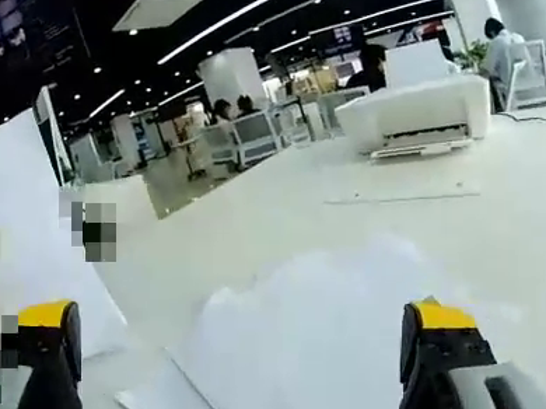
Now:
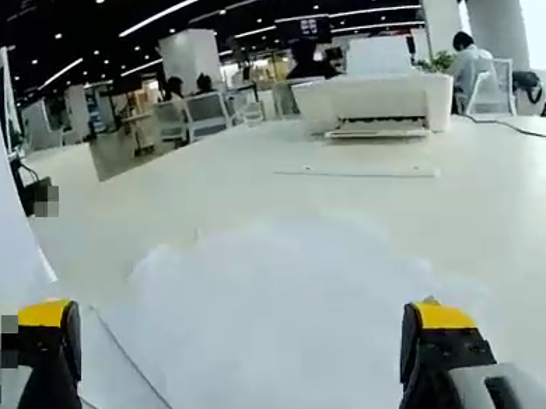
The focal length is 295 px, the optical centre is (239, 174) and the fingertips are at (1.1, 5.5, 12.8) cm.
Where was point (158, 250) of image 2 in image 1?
[222, 290]
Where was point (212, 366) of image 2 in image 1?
[270, 398]
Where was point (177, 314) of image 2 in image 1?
[239, 353]
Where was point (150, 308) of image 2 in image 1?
[215, 348]
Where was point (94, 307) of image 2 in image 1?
[165, 348]
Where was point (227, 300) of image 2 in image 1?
[283, 338]
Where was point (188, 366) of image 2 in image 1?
[251, 394]
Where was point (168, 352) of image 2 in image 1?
[233, 383]
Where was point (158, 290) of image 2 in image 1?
[224, 330]
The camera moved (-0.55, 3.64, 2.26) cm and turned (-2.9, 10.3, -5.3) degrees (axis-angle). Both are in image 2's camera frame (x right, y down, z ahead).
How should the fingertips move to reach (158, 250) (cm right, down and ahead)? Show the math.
Same point in image 1: (222, 290)
Lens distortion: too large to triangulate
Depth ≈ 34.0 cm
Right of the camera ≈ -9.8 cm
Down from the camera ≈ 9.2 cm
From the fingertips = (right, down, depth) − fingertips = (-9.8, 9.2, 34.0) − (1.1, 5.5, 12.8) = (-10.9, 3.7, 21.2) cm
Would the fingertips close on that exact spot? no
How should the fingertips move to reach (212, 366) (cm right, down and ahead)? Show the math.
Same point in image 1: (270, 398)
Lens distortion: too large to triangulate
Depth ≈ 16.8 cm
Right of the camera ≈ -1.9 cm
Down from the camera ≈ 13.0 cm
From the fingertips = (right, down, depth) − fingertips = (-1.9, 13.0, 16.8) − (1.1, 5.5, 12.8) = (-3.0, 7.5, 4.0) cm
Would the fingertips close on that exact spot? no
